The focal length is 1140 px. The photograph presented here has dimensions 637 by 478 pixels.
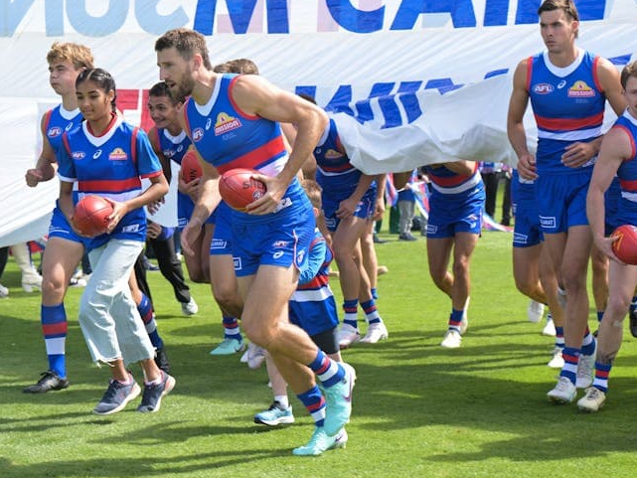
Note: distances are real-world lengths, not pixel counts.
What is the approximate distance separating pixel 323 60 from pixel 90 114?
4.05m

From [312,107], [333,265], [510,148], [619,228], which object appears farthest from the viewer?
[333,265]

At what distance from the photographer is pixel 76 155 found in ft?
22.6

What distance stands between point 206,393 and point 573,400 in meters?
2.28

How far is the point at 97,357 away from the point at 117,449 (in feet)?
2.87

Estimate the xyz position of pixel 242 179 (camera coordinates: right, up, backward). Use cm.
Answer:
(-36, 28, -537)

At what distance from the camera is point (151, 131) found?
8.82m

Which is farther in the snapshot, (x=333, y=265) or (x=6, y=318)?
(x=333, y=265)

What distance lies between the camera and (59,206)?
6985 millimetres

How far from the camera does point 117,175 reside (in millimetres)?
6860

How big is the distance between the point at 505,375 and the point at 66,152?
132 inches

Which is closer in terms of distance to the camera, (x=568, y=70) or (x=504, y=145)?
(x=568, y=70)

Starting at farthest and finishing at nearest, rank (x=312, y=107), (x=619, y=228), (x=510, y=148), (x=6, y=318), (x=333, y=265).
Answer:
1. (x=333, y=265)
2. (x=6, y=318)
3. (x=510, y=148)
4. (x=619, y=228)
5. (x=312, y=107)

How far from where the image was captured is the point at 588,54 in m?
7.19

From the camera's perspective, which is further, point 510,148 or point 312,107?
point 510,148

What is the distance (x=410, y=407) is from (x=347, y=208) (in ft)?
8.60

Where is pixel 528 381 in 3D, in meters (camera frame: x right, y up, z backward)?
(1.41, -0.96, -7.74)

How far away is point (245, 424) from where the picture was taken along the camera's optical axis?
6325 mm

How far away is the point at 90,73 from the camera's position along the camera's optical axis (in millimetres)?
6658

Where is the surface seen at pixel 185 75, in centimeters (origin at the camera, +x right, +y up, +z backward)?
(-66, 81, -559)

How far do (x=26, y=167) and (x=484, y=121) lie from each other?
15.6 ft

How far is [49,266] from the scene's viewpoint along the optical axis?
6942 millimetres

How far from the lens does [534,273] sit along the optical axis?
8.29 metres
